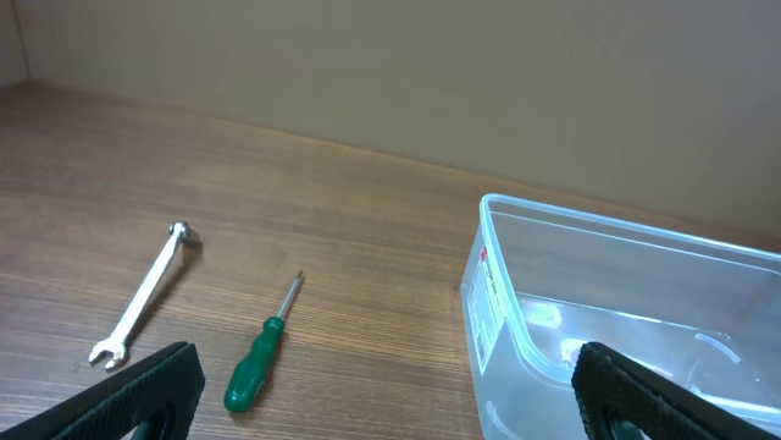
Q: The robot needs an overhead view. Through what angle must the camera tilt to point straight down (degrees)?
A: 58°
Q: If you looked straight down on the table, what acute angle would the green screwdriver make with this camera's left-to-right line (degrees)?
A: 82°
